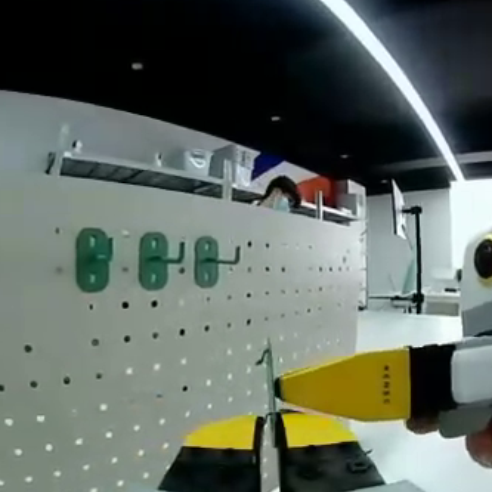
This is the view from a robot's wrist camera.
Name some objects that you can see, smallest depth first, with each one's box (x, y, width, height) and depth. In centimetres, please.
green pegboard hook: [75, 228, 37, 65]; 19.6 cm
green pegboard hook: [139, 232, 47, 59]; 23.1 cm
green pegboard hook: [195, 236, 46, 52]; 27.1 cm
black tripod stand: [402, 205, 22, 108]; 199.8 cm

